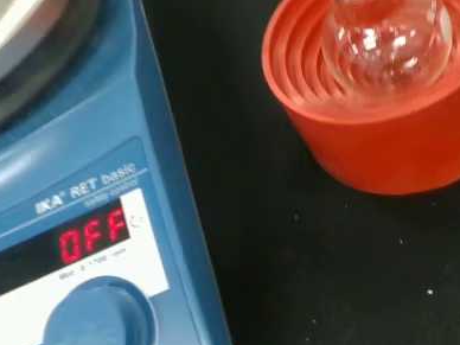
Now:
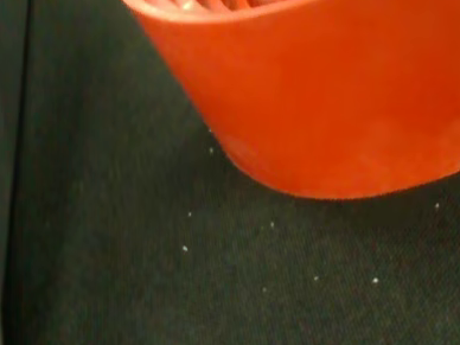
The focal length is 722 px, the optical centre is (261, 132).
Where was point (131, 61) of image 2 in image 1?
[246, 80]
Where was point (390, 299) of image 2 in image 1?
[409, 251]
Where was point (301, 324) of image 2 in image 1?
[364, 260]
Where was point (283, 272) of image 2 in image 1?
[354, 232]
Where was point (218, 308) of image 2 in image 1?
[320, 249]
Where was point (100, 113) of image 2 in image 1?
[231, 118]
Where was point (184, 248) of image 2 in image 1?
[298, 214]
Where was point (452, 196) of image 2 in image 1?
[442, 199]
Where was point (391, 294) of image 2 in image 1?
[409, 249]
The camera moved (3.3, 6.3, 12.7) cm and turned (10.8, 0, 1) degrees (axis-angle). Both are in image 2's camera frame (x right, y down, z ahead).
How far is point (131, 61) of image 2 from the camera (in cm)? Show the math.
Same point in image 1: (246, 80)
Lens distortion: small
Corrected for the turn = (246, 80) rotated by (-10.8, 0, -1) degrees = (246, 217)
Shift in y = 217 - 61 = 156 px
Pixels from centre = 217 - 132 = 85 px
Depth = (focal length × move down - pixels from centre × move ahead) / shift = (722 × 6.3 - 85 × 12.7) / 156 = (4548.6 - 1079.5) / 156 = 3469.1 / 156 = 22.2 cm
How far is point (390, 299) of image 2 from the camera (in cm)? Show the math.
Same point in image 1: (409, 251)
Lens distortion: small
Corrected for the turn = (409, 251) rotated by (-10.8, 0, -1) degrees = (420, 394)
Shift in y = 394 - 299 = 95 px
Pixels from centre = 394 - 132 = 262 px
Depth = (focal length × move down - pixels from centre × move ahead) / shift = (722 × 6.3 - 262 × 12.7) / 95 = (4548.6 - 3327.4) / 95 = 1221.2 / 95 = 12.9 cm
